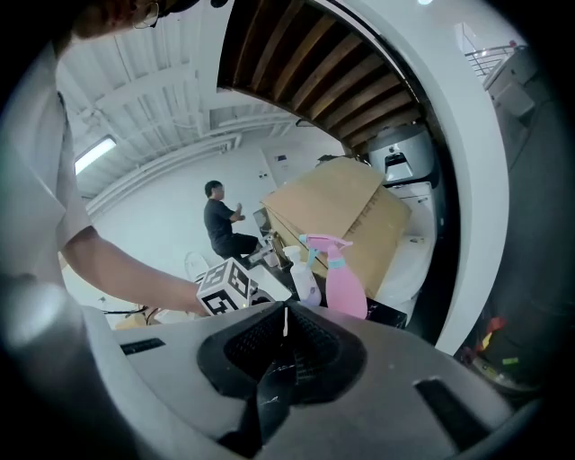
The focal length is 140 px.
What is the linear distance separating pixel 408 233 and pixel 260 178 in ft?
8.686

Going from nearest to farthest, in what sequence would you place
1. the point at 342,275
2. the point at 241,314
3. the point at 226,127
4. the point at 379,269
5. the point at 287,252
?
1. the point at 241,314
2. the point at 342,275
3. the point at 287,252
4. the point at 379,269
5. the point at 226,127

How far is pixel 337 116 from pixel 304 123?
1260mm

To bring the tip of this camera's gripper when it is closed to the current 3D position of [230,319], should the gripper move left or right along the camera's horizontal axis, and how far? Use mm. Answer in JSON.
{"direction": "left", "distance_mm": 28}

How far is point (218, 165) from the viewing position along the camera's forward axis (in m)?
2.284

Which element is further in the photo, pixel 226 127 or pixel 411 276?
pixel 226 127

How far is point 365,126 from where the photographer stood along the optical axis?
156.2 centimetres

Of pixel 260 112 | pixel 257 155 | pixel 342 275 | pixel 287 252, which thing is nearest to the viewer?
pixel 342 275

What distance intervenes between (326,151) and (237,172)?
8.089ft

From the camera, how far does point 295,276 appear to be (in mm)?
312

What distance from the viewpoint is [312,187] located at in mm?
448

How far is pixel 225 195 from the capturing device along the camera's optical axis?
238.6cm

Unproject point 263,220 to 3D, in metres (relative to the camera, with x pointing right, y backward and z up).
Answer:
(-0.225, -1.227, 0.107)

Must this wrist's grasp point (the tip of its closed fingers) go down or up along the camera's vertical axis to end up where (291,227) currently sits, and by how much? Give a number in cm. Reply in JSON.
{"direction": "up", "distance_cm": 6.7}

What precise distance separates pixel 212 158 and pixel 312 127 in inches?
106.38

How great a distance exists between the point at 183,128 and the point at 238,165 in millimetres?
1201

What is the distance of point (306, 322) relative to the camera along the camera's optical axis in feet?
0.254

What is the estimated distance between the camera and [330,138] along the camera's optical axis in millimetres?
3373

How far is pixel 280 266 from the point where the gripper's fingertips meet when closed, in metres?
0.516

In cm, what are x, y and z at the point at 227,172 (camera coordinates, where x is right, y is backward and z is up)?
(-116.9, -237.2, 114.9)

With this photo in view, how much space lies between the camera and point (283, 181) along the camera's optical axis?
2.874m

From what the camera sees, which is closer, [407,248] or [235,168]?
[407,248]

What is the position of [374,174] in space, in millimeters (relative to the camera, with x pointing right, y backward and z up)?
(401, -541, 268)

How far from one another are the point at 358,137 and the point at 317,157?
1517 mm

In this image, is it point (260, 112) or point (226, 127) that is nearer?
point (226, 127)

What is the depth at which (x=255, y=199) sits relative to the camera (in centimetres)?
263.8

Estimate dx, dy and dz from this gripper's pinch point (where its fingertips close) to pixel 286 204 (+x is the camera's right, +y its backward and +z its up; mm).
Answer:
(1, -292, 136)
